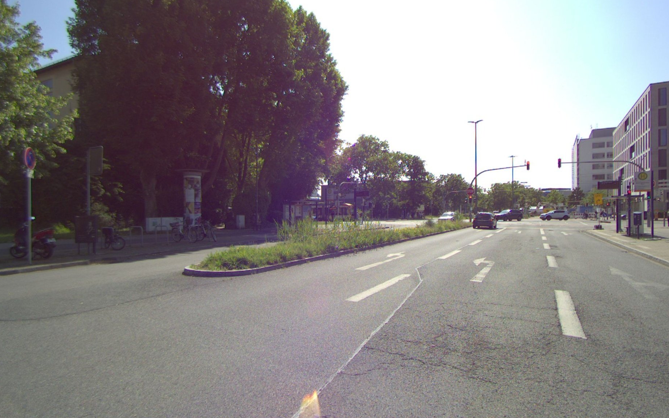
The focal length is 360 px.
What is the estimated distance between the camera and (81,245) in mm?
14971

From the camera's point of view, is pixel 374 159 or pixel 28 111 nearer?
pixel 28 111

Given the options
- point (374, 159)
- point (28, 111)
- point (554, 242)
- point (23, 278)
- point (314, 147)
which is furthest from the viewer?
point (374, 159)

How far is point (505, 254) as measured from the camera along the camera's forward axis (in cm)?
1208

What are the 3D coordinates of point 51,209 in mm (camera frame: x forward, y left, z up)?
(22944, 17871, -4)

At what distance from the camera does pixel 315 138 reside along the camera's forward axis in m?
35.7

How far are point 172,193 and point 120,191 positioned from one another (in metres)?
3.80

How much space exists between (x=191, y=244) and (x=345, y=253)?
771cm

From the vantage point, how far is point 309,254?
10223mm

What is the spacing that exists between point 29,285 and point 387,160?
241 ft

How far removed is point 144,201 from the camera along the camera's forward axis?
24772 millimetres

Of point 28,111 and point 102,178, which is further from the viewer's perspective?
point 102,178

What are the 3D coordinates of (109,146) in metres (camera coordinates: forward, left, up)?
(27.42, 16.98, 4.52)

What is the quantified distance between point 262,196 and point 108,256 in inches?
794

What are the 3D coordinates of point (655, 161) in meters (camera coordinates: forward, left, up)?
(70.79, -64.80, 9.22)

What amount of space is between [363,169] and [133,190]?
184 ft

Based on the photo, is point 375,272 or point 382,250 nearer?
point 375,272

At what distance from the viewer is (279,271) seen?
322 inches

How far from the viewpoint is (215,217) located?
108ft

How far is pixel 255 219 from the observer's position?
27.7 metres

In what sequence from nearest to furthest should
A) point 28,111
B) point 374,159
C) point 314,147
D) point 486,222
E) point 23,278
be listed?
point 23,278 < point 28,111 < point 486,222 < point 314,147 < point 374,159

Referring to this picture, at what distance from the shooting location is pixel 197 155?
29.1 meters

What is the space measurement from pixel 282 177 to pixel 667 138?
258 ft
